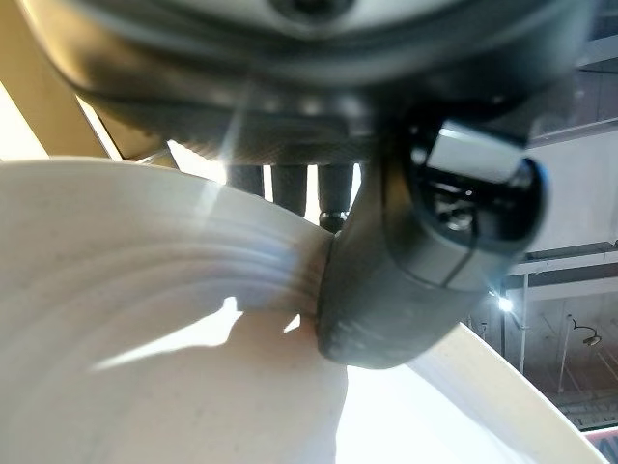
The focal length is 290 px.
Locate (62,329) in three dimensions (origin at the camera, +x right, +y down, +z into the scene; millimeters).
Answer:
(-67, 22, 75)

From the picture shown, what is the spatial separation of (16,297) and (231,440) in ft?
0.225

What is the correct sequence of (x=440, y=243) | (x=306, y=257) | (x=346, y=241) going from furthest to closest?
1. (x=306, y=257)
2. (x=346, y=241)
3. (x=440, y=243)

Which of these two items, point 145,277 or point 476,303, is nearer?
point 476,303

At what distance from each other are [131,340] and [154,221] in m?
0.035

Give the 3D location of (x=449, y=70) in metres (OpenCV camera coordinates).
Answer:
(0.022, -0.029, 0.049)

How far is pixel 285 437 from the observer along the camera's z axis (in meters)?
0.095

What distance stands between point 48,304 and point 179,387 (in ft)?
0.135

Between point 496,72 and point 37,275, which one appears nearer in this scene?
point 496,72

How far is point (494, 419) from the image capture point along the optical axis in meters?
0.116

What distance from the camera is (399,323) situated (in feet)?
0.218

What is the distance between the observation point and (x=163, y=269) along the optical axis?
0.089m

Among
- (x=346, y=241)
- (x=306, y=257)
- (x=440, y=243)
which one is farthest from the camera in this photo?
(x=306, y=257)

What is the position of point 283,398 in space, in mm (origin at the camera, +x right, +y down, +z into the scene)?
(-13, 52, 99)

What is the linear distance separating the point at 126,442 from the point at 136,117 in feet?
0.269

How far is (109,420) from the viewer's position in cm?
7.8

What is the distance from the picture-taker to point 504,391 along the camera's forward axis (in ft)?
0.371

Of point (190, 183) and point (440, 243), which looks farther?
point (190, 183)

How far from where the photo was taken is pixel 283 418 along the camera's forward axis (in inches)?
3.84

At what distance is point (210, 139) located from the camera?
0.067 metres

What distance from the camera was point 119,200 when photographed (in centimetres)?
8.0

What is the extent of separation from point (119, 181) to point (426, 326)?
0.087m

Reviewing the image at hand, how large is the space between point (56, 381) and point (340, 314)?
7.4 cm
